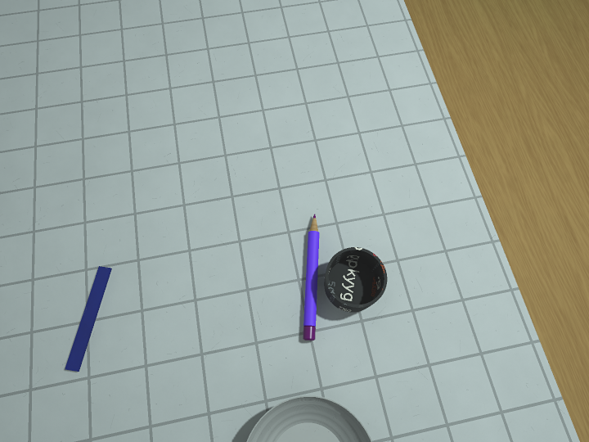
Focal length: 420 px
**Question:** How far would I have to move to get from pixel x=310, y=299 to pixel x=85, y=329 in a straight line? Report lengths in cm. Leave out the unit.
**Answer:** 21.8

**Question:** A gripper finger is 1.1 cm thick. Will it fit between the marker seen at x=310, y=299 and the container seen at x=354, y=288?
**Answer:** no

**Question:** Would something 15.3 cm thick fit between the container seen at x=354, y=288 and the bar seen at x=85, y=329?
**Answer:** yes

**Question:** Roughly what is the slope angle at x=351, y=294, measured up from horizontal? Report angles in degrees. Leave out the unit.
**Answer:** 0

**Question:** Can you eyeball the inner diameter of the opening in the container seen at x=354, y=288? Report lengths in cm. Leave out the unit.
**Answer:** 5.2

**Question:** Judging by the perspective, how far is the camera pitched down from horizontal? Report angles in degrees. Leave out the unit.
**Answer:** 69

